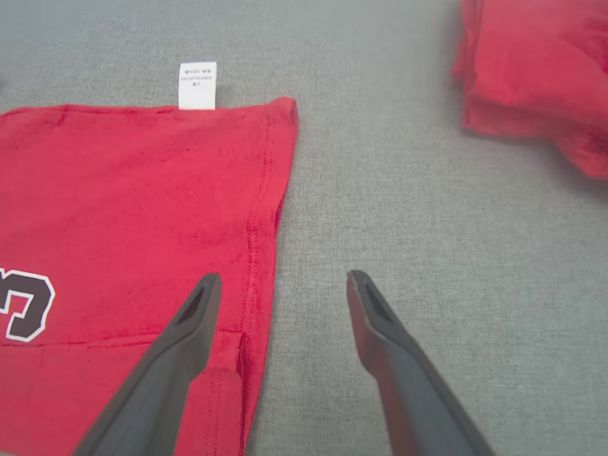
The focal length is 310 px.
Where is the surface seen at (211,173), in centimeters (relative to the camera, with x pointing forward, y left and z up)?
(20.1, 6.1, 3.5)

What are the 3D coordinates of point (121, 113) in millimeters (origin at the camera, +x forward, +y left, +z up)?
(217, 133, 84)

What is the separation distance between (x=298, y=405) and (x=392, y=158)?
0.156m

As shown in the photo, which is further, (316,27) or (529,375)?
(316,27)

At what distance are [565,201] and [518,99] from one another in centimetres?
6.9

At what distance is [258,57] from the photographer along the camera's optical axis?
23.8 centimetres

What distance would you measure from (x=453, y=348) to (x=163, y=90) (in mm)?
258

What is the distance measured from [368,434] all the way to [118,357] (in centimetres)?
14.1

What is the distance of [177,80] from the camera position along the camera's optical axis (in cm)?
23.3

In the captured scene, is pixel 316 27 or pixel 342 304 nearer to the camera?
pixel 342 304

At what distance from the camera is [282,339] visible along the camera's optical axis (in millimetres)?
175

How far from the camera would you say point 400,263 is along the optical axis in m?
0.184

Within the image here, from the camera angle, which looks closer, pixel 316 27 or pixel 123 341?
pixel 123 341

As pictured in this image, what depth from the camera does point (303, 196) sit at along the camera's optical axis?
0.197m

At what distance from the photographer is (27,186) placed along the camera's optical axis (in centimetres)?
20.6

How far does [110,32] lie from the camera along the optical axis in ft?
0.863

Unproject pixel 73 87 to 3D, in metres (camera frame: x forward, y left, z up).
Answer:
(0.238, 0.189, 0.116)

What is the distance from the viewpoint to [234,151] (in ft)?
0.672

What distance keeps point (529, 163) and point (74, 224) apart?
0.295 meters

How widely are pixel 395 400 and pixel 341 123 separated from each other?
7.12 inches

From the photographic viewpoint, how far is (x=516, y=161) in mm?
202
